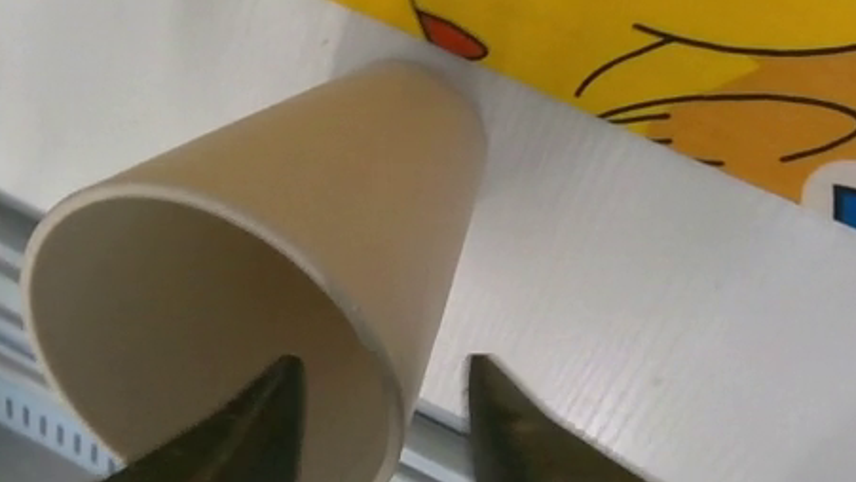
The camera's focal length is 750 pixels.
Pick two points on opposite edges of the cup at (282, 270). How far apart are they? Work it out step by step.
Real size ≈ 8.0 cm
Endpoints: (63, 203), (442, 319)
Apparent size = √((442 − 63)² + (319 − 203)²) = 396 px
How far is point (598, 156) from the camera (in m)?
0.233
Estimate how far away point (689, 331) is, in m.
0.254
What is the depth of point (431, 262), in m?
0.165
